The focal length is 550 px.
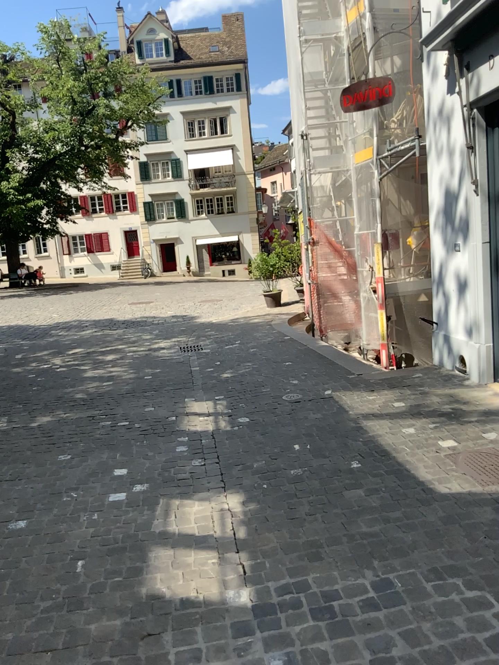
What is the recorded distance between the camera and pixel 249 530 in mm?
2914

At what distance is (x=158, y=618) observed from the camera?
7.39 ft

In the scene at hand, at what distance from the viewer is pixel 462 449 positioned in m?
3.63

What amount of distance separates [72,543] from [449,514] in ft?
6.41

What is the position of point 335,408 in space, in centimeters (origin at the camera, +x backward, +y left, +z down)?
(-482, -74, 67)

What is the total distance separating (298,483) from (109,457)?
1.50 m

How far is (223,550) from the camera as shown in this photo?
2.73 metres

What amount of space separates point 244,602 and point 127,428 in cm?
263

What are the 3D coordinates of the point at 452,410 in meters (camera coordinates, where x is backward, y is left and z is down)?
(-4.45, -1.62, 0.64)

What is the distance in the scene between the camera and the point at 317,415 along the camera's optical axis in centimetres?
465

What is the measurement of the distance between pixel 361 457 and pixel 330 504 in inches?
26.9

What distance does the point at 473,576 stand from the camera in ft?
7.56

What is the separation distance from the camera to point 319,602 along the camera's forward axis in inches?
88.8

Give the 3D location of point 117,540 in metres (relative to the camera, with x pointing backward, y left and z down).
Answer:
(-2.90, 0.70, 1.10)

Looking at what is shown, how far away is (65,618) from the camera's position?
7.52 ft

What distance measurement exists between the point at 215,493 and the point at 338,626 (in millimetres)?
1393

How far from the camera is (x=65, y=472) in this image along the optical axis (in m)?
3.86
